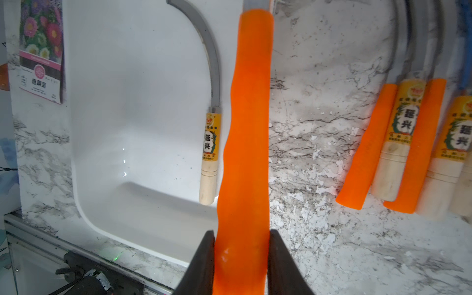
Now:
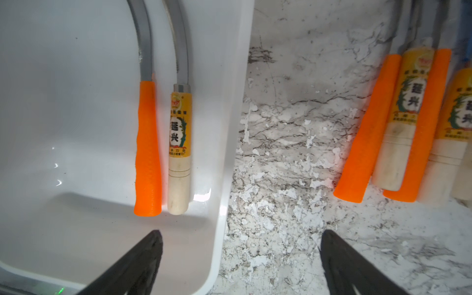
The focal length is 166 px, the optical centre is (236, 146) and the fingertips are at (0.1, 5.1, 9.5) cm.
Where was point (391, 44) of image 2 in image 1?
[388, 75]
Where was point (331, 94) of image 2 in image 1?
[335, 115]
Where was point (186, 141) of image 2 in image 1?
[215, 149]
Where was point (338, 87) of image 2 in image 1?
[341, 110]
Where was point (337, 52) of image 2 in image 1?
[340, 81]
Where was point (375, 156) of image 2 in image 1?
[373, 170]
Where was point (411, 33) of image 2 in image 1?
[407, 65]
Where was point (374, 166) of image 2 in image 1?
[373, 178]
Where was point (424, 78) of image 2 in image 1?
[416, 105]
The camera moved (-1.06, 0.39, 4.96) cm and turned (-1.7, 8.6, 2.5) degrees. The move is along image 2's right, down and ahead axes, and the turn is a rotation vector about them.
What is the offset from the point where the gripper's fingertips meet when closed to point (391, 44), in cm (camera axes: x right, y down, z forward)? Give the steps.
In image 1: (388, 75)
Lens distortion: small
Corrected for the turn = (388, 75) rotated by (1.7, -8.6, -2.5) degrees = (346, 72)
Disparity in x = 346 - 391 = -45 px
Pixels from centre = 346 - 236 = 110 px
Depth = (focal length * move right - pixels from centre * move ahead) / disparity = (166 * (-1.06) - 110 * 4.96) / (-45) = (-175.96 - 545.6) / (-45) = -721.56 / (-45) = 16.0 cm
Right of the camera ~ 15.0 cm
Down from the camera ~ -9.2 cm
Offset = (right, down, depth) - fingertips = (15.0, -9.2, 16.0) - (0.1, 5.1, 9.5) = (14.9, -14.3, 6.5) cm
If I closed now, would that point be between the fingertips? no
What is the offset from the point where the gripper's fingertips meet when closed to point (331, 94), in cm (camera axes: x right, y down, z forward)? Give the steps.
In image 1: (335, 115)
Lens distortion: small
Corrected for the turn = (335, 115) rotated by (1.7, -8.6, -2.5) degrees = (303, 109)
Disparity in x = 303 - 331 = -28 px
Pixels from centre = 303 - 236 = 67 px
Depth = (focal length * move right - pixels from centre * move ahead) / disparity = (166 * (-1.06) - 67 * 4.96) / (-28) = (-175.96 - 332.32) / (-28) = -508.28 / (-28) = 18.2 cm
Right of the camera ~ 10.5 cm
Down from the camera ~ -5.4 cm
Offset = (right, down, depth) - fingertips = (10.5, -5.4, 18.2) - (0.1, 5.1, 9.5) = (10.4, -10.5, 8.7) cm
If I closed now, would that point be between the fingertips? no
